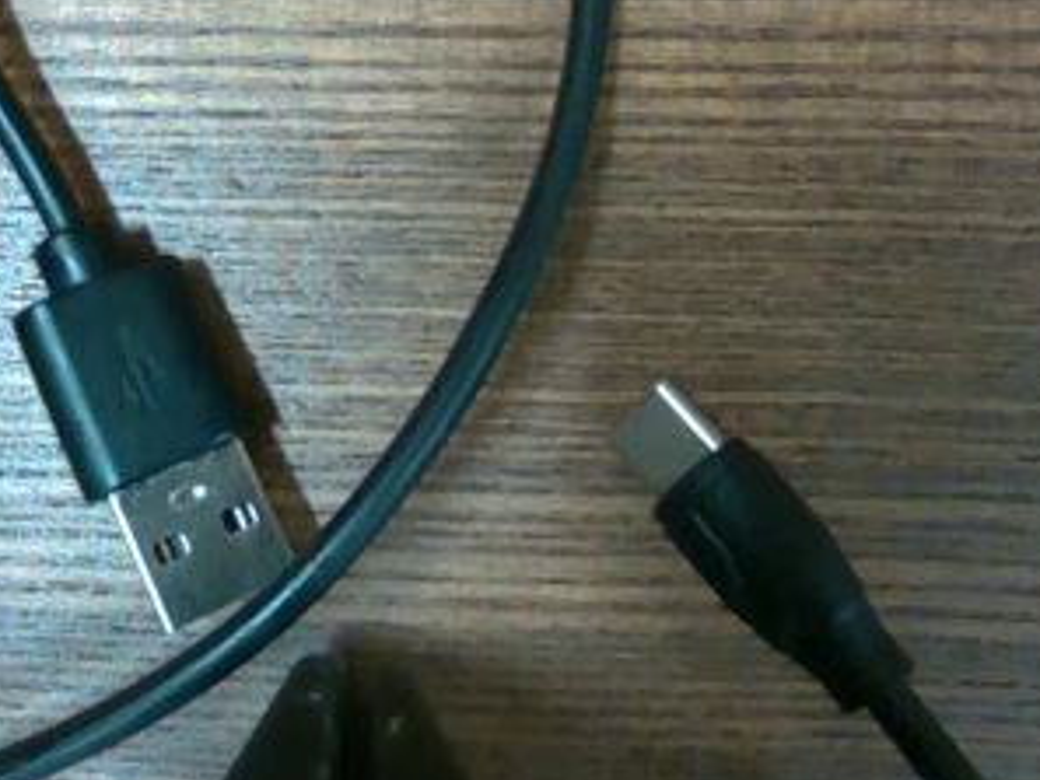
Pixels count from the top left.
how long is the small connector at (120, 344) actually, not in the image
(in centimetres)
3.4 cm
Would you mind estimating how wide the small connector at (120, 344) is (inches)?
0.6 in
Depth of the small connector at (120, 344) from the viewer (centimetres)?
9.5 cm
